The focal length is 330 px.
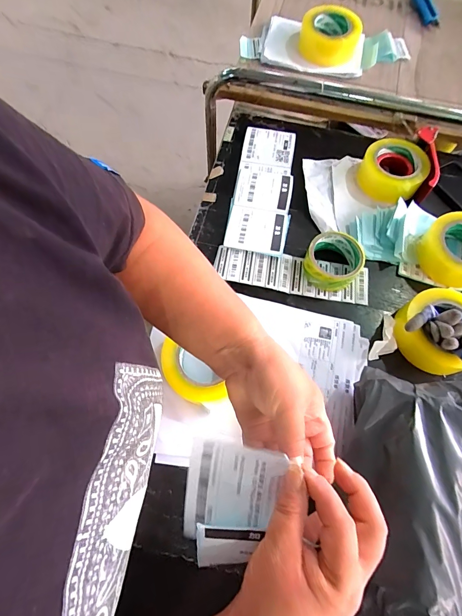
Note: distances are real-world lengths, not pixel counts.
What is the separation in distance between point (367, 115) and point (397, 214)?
10.58 inches

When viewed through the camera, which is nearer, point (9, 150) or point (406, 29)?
point (9, 150)

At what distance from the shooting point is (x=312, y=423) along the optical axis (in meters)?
0.30

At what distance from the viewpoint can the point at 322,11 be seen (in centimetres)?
71.4

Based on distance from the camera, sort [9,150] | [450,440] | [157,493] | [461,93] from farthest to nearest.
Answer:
[461,93] > [157,493] > [450,440] > [9,150]

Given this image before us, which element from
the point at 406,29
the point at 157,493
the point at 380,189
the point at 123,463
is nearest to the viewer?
the point at 123,463

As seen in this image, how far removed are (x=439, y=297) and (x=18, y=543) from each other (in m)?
0.56

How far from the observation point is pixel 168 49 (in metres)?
2.08

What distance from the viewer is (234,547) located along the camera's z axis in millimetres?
267

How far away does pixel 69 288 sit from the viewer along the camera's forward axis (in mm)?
186

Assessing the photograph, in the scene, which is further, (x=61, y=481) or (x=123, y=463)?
(x=123, y=463)

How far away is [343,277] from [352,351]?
11.7 centimetres

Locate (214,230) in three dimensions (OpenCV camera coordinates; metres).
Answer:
(-0.030, -0.140, 0.593)

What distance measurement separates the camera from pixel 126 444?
223mm

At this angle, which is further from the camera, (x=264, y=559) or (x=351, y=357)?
(x=351, y=357)

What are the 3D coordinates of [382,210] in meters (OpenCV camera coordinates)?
(0.279, -0.180, 0.608)

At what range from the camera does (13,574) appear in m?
0.16

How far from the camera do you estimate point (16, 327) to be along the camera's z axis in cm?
16.1

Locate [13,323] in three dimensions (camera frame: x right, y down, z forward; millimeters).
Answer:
(-106, 8, 160)

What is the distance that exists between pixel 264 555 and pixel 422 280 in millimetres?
506

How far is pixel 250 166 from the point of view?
0.65 metres

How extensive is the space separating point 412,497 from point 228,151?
2.108ft

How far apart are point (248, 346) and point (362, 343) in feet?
0.97
